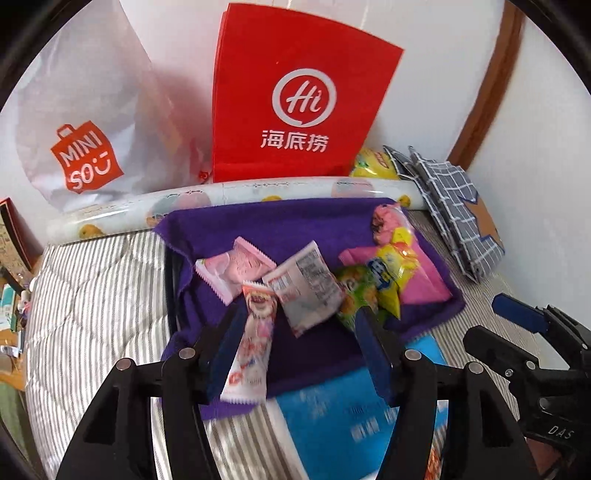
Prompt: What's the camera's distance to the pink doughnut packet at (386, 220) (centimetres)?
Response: 28.1 centimetres.

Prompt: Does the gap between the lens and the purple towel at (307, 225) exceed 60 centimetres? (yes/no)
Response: No.

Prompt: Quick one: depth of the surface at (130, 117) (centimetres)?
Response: 15.2 centimetres.

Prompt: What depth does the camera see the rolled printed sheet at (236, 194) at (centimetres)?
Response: 26.0 centimetres.

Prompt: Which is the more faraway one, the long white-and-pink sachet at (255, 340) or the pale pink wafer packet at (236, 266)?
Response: The pale pink wafer packet.

